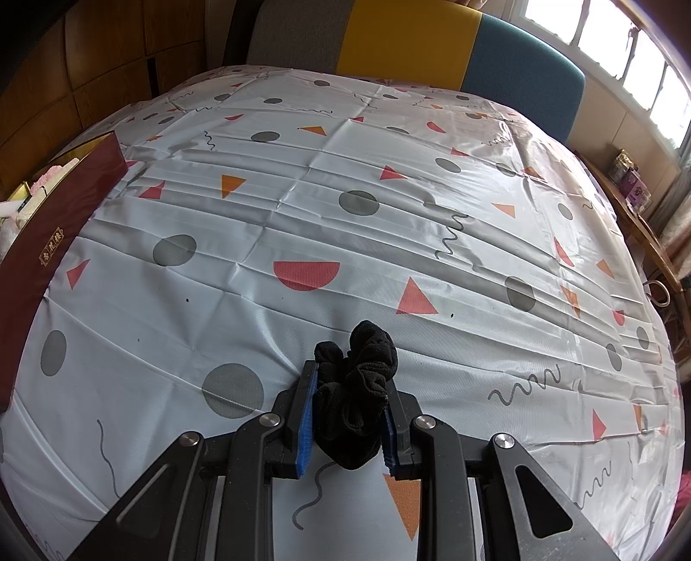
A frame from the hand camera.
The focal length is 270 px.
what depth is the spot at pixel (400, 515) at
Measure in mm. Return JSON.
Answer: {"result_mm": 89}
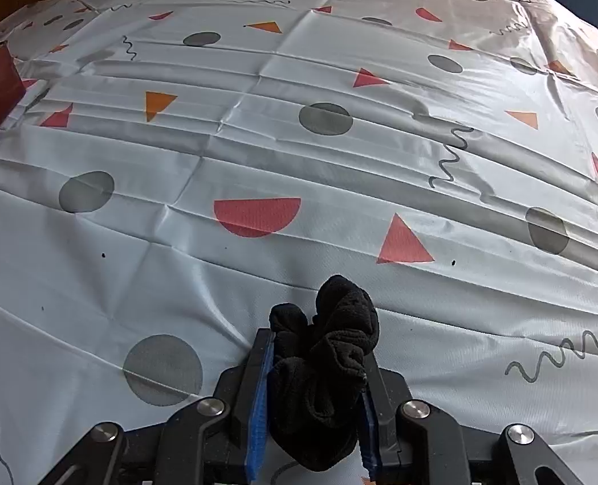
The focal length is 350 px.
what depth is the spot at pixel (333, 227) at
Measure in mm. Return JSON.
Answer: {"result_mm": 150}
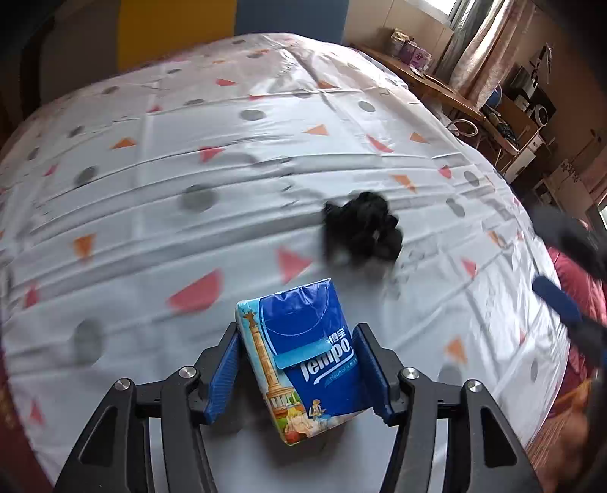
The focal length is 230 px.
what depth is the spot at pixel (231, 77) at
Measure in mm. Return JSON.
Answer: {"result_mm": 274}
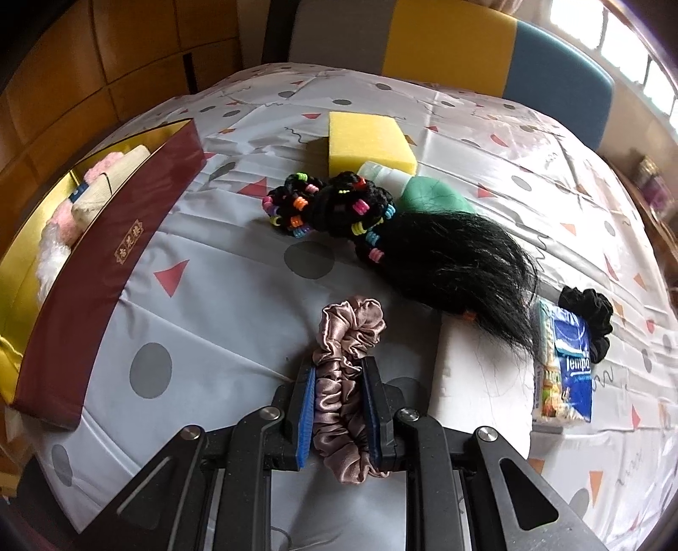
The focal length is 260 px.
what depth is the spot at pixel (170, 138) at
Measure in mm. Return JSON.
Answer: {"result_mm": 153}
